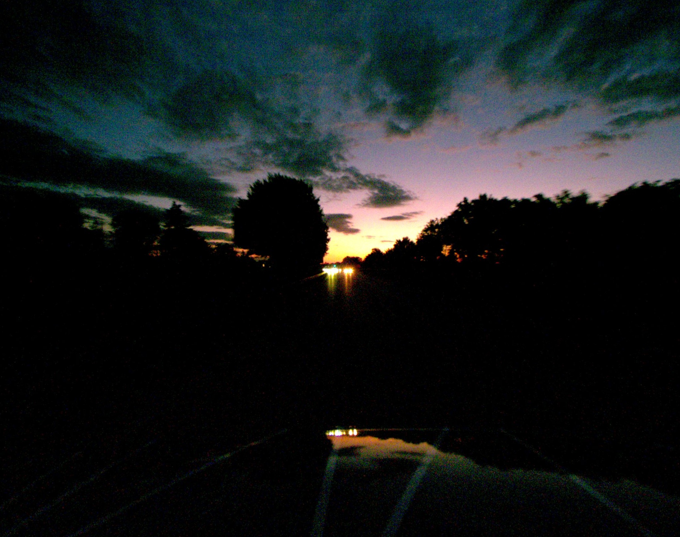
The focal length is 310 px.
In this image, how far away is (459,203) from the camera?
51408mm

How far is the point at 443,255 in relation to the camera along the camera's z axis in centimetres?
6058

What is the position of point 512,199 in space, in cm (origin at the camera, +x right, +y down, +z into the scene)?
(2263, -896, 4063)

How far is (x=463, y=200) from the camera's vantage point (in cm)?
5137

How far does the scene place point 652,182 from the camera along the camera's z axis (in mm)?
45206

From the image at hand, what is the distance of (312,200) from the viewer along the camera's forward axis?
36.3 meters

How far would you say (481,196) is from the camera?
48.7 metres

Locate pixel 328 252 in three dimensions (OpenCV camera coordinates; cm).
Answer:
(-201, -354, 6711)

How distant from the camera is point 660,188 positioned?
3944cm

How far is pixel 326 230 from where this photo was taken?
52986 millimetres

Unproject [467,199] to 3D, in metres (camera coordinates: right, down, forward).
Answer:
(20.88, -11.19, 50.34)

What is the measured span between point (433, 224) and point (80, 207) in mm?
57197

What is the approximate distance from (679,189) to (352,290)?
147ft

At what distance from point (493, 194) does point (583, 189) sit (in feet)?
73.2

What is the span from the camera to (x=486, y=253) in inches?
1839

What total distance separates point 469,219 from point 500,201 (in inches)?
278
